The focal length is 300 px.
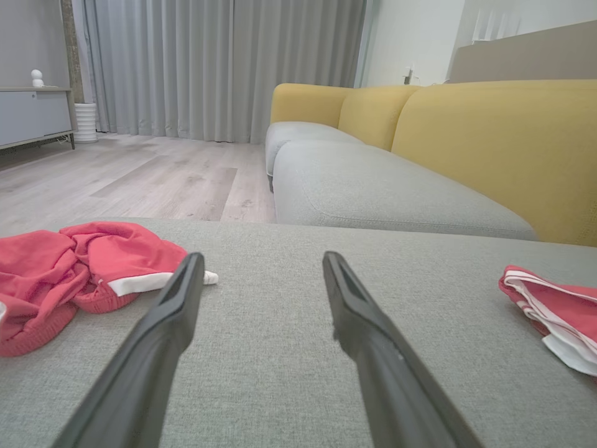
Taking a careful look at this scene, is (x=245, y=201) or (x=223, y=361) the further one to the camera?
(x=245, y=201)

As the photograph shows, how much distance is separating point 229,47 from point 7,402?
3.75 meters

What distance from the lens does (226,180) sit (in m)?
2.01

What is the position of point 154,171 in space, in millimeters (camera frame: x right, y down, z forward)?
(-1005, -369, 2051)

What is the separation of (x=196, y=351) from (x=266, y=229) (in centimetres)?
24.7

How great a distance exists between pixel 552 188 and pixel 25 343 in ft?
3.35

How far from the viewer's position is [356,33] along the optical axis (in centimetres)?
344.4

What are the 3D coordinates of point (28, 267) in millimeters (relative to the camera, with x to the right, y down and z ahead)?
(-231, 37, 230)

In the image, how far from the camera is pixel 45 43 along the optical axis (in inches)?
92.77

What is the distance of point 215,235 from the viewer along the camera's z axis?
40.6 cm

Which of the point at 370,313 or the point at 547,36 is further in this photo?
the point at 547,36

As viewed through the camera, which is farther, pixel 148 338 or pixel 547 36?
pixel 547 36

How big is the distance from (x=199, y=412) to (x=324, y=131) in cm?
203.0

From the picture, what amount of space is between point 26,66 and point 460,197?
3130mm

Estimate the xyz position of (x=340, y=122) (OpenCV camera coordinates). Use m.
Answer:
(0.361, -0.877, 2.759)

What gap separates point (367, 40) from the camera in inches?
129.41

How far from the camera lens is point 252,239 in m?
0.41

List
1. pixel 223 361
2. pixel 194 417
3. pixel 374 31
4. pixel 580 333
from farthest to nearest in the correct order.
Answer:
pixel 374 31
pixel 580 333
pixel 223 361
pixel 194 417

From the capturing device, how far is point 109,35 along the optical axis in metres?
3.04

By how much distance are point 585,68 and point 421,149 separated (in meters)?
0.56

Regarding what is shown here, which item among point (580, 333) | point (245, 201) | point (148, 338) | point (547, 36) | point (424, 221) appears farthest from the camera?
point (245, 201)

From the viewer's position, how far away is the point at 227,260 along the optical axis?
1.115 feet

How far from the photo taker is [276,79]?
3463mm
